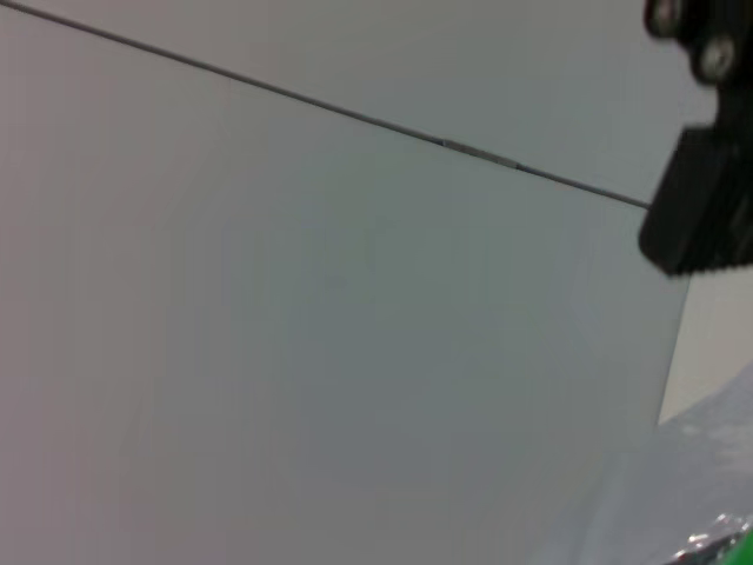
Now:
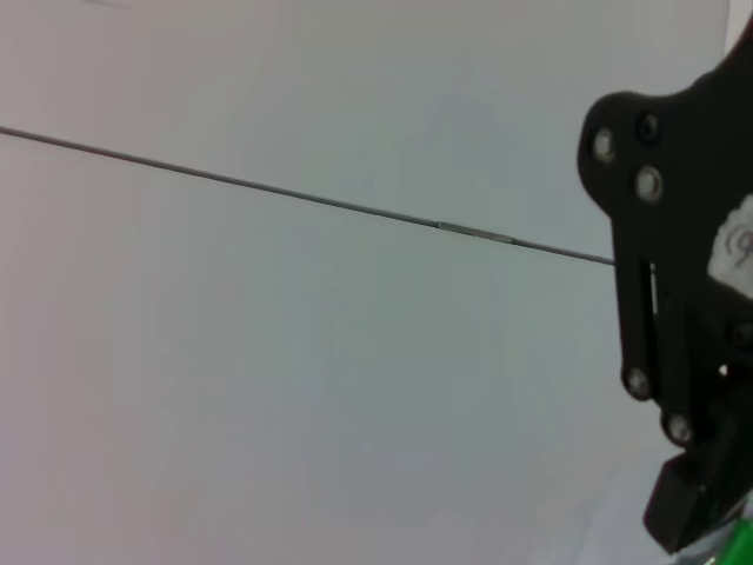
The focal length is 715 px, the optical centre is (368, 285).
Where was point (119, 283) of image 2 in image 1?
[109, 173]
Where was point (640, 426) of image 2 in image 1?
[626, 361]
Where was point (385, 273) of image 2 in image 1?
[384, 188]
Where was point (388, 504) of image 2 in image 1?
[368, 416]
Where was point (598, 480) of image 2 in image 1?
[578, 410]
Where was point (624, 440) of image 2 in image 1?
[608, 374]
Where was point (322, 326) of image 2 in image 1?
[316, 236]
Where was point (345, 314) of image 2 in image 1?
[340, 226]
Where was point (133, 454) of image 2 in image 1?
[115, 347]
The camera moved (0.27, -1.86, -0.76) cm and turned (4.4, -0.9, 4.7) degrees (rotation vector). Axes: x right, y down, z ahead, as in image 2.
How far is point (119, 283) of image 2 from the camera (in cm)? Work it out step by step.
Same point in image 1: (109, 173)
Lens distortion: small
With the camera's turn undone = (109, 173) rotated by (-4.4, 0.9, -4.7) degrees = (118, 250)
Shift in y = 250 − 283 = -33 px
Pixels from centre = 250 − 285 = -35 px
Depth = (focal length × move down − pixels from centre × move ahead) ÷ shift = (715 × (-1.86) − (-35) × (-0.76)) ÷ (-33) = (-1329.9 − 26.6) ÷ (-33) = -1356.5 ÷ (-33) = 41.1 cm
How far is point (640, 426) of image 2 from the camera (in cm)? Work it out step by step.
Same point in image 1: (626, 361)
Lens distortion: small
With the camera's turn undone = (626, 361) rotated by (-4.4, 0.9, -4.7) degrees = (649, 395)
Shift in y = 395 − 426 = -31 px
Pixels from centre = 395 − 285 = 110 px
Depth = (focal length × move down − pixels from centre × move ahead) ÷ shift = (715 × (-1.86) − 110 × (-0.76)) ÷ (-31) = (-1329.9 − (-83.6)) ÷ (-31) = -1246.3 ÷ (-31) = 40.2 cm
